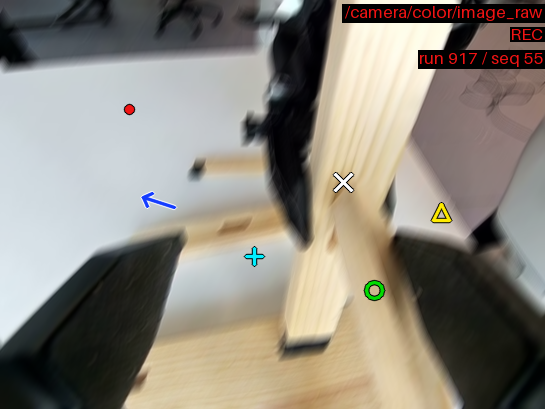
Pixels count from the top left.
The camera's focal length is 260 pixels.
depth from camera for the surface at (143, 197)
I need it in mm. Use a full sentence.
The estimated depth of the surface at (143, 197) from the camera is 312 mm.
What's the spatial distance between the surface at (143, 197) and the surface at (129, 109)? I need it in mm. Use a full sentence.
The estimated distance from the surface at (129, 109) to the surface at (143, 197) is 201 mm.
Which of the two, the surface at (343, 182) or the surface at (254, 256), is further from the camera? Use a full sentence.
Of the two, the surface at (343, 182) and the surface at (254, 256), the farther is the surface at (254, 256).
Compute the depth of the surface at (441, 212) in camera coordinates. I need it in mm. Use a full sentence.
The distance from the camera to the surface at (441, 212) comes out to 305 mm.
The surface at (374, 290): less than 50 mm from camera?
nope
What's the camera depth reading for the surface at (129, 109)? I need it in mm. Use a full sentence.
In this image, the depth of the surface at (129, 109) is roughly 419 mm.
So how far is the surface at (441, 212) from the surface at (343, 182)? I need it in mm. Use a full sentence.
distance from the surface at (441, 212) to the surface at (343, 182) is roughly 250 mm
